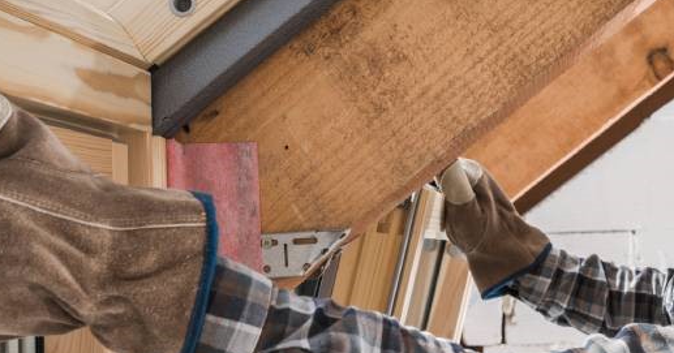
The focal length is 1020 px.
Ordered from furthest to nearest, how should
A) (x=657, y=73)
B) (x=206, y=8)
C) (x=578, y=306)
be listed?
(x=657, y=73)
(x=578, y=306)
(x=206, y=8)

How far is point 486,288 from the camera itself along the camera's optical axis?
68.9 inches

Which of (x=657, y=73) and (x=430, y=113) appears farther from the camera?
(x=657, y=73)

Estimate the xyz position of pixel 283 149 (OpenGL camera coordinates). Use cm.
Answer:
(-5, 3, -108)

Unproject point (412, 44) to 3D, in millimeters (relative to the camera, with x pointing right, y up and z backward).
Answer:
(81, 140, -1078)

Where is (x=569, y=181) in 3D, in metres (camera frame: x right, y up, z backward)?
(0.67, -0.02, -2.89)

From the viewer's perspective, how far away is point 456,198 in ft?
5.52

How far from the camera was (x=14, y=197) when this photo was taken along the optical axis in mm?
683

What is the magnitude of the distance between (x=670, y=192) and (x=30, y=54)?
2.34m

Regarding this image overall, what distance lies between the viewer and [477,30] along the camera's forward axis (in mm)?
1083

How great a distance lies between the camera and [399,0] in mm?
1079

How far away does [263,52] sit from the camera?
106cm

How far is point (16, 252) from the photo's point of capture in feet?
2.25

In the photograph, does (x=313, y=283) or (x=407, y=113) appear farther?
(x=313, y=283)

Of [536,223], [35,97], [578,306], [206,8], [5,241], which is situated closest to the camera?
[5,241]

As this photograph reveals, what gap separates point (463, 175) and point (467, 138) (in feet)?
1.92

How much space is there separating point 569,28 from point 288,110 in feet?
1.03

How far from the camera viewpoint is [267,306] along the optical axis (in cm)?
76

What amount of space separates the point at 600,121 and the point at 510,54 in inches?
50.9

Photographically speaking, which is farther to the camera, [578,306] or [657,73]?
[657,73]

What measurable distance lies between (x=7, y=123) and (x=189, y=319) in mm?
183

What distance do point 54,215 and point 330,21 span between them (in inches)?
18.1

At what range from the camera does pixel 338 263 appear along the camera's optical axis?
5.96 feet
